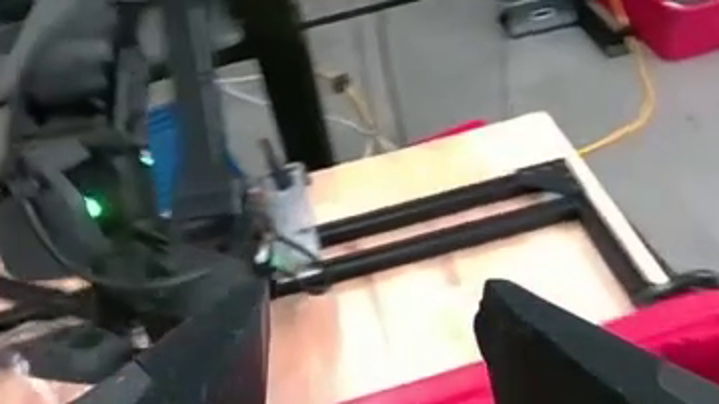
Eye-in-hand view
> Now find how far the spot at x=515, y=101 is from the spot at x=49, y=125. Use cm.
188.0 centimetres
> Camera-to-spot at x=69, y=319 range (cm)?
72.2 centimetres
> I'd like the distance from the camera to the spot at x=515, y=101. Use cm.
212.3 centimetres
